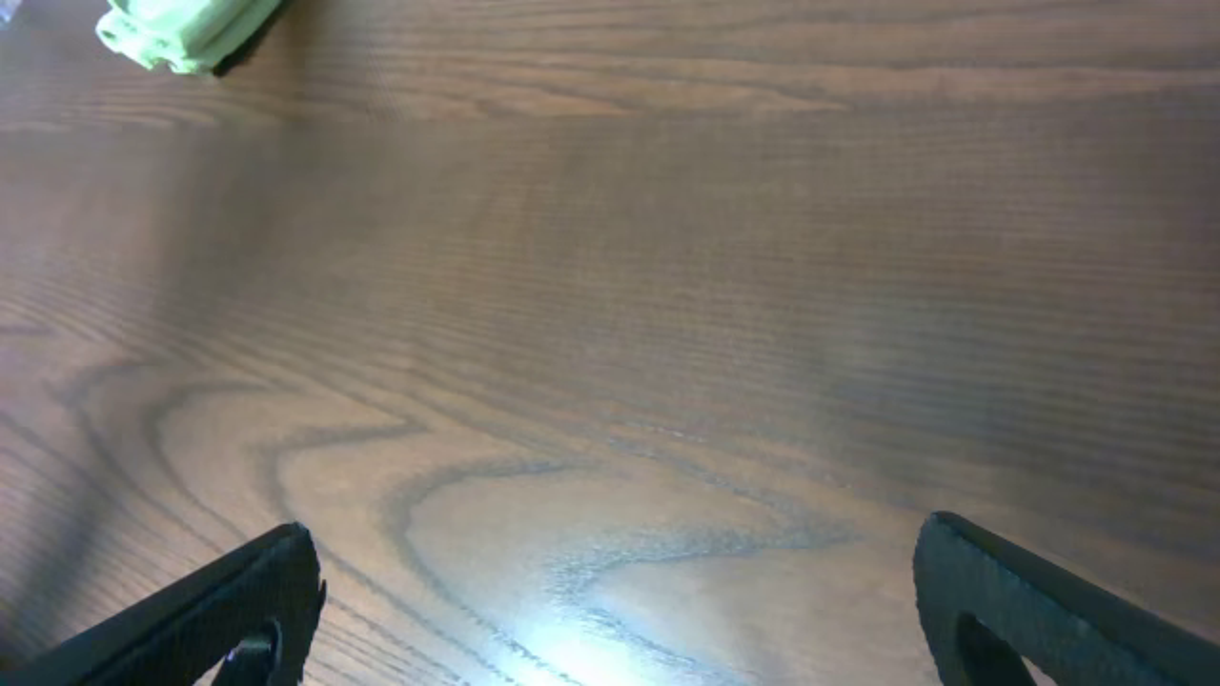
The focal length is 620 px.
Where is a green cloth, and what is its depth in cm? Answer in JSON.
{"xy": [183, 35], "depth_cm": 44.8}
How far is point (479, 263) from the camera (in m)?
0.324
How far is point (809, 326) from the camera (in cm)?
24.9
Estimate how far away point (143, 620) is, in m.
0.068
